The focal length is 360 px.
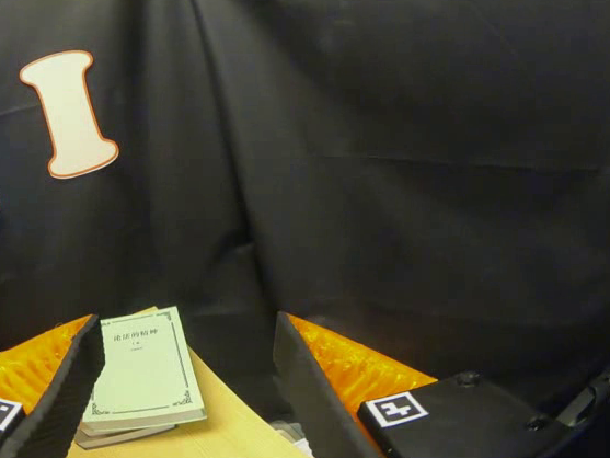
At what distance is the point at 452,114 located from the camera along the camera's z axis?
55.5 centimetres

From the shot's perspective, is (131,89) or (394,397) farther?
(131,89)

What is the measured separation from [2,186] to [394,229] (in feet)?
2.522

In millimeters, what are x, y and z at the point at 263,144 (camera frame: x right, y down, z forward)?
(-81, -194, 693)

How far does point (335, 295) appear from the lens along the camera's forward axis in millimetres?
773

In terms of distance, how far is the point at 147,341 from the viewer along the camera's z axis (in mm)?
486

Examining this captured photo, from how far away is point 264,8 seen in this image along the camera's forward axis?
1.987 feet

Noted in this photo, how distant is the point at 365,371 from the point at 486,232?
1.919 feet

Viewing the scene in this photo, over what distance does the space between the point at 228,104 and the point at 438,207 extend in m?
0.480

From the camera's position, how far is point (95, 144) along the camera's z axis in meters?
0.608

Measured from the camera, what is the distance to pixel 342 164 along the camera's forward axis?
0.676 metres

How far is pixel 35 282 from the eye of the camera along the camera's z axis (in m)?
0.562

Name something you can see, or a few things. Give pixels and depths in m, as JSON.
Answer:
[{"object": "book", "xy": [146, 374], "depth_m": 0.434}]

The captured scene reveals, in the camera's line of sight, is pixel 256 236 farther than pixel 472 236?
Yes

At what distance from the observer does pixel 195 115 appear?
0.691m

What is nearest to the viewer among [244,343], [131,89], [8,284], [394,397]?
[394,397]

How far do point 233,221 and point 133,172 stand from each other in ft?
0.845

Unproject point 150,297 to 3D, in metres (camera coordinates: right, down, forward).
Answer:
(-0.354, 0.197, 0.771)
